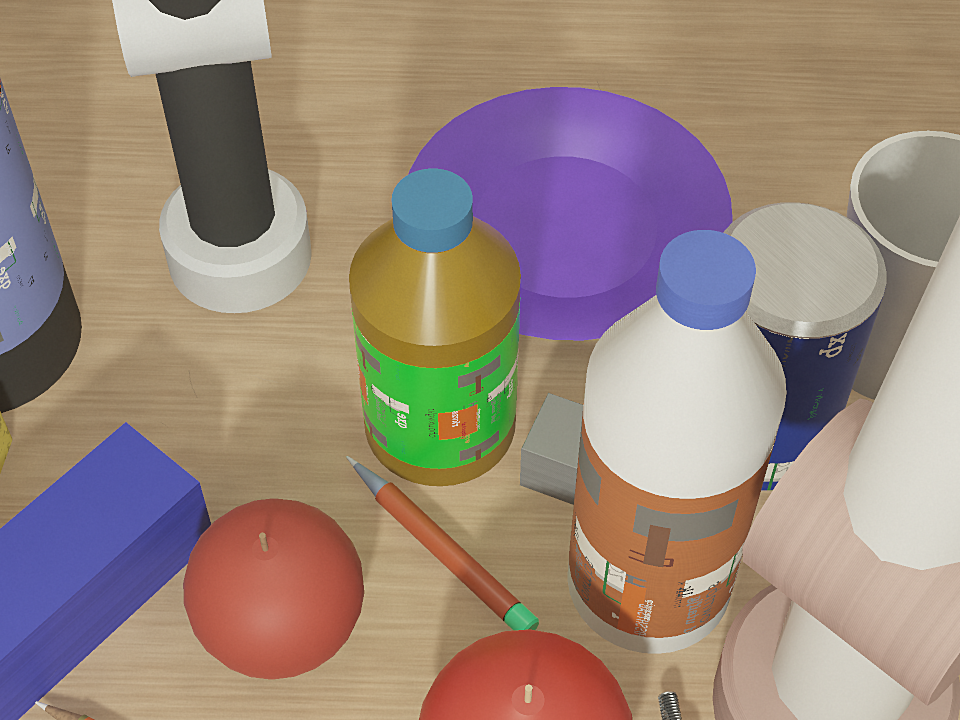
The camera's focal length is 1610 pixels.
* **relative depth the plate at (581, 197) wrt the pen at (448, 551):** 11.9 cm
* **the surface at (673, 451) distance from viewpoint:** 53.4 cm
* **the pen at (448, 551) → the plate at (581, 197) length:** 20.9 cm
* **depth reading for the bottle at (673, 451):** 53.4 cm
